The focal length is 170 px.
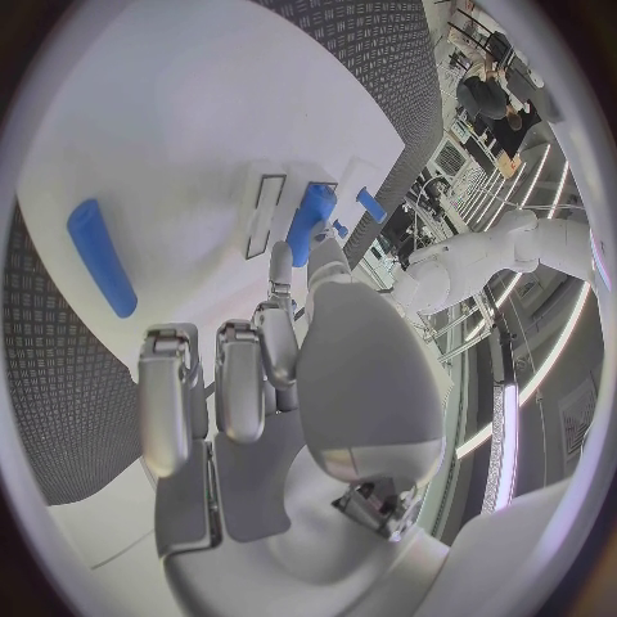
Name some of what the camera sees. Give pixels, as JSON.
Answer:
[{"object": "loose blue bar", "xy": [102, 255]}]

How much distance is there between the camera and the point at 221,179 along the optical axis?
79 mm

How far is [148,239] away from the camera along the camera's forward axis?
0.217ft

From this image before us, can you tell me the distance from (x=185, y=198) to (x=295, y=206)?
0.249 ft

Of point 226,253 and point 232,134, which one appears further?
point 226,253

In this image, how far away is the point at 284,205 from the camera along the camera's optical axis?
0.373 feet

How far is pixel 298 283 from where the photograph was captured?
0.304 m

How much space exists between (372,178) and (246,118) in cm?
20.5

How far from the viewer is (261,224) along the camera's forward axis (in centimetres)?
11.2

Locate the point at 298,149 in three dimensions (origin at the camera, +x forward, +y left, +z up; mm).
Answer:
(100, 2, 86)

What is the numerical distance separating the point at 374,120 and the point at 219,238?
0.170m

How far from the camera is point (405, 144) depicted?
0.683 ft

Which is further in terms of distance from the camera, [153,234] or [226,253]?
[226,253]

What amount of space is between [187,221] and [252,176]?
42 millimetres

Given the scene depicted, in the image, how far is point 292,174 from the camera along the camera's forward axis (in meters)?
0.102

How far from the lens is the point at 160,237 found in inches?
2.81

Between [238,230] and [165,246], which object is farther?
[238,230]

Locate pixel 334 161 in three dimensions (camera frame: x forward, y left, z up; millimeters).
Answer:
(133, -29, 104)
